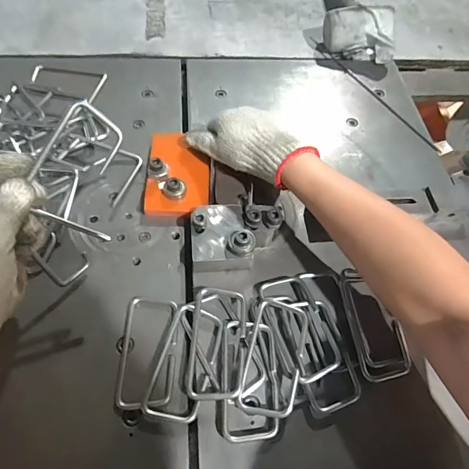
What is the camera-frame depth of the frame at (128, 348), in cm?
35.1
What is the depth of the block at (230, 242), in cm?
39.9
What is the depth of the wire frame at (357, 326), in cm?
37.1
